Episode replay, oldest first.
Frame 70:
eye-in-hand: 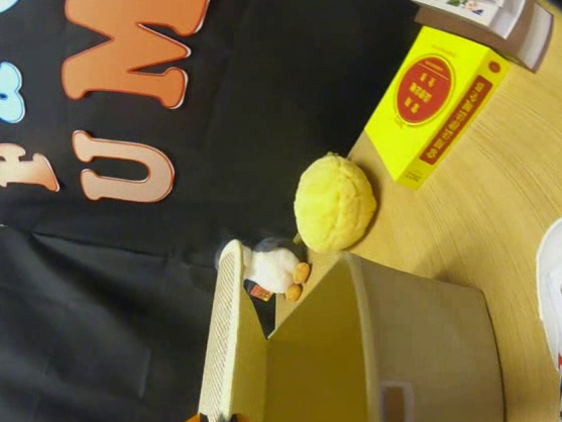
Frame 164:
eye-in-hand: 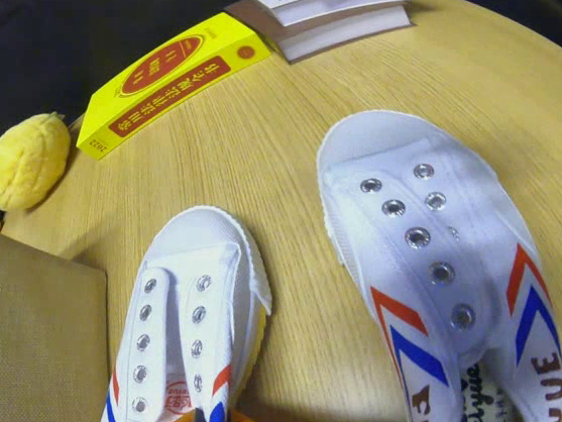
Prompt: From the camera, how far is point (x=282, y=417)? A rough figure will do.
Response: 128 millimeters.

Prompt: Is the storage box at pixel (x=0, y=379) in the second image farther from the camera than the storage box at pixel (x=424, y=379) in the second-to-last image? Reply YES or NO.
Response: NO.

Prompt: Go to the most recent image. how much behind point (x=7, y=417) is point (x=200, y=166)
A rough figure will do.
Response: 182 millimeters.

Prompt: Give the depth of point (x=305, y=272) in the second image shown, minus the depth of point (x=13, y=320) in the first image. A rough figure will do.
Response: -670 millimeters.

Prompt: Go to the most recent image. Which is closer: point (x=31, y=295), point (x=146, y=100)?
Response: Point (x=31, y=295).

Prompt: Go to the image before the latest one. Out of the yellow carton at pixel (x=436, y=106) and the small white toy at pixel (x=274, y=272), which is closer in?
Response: The yellow carton.

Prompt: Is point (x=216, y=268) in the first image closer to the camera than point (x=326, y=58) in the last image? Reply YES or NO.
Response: NO.

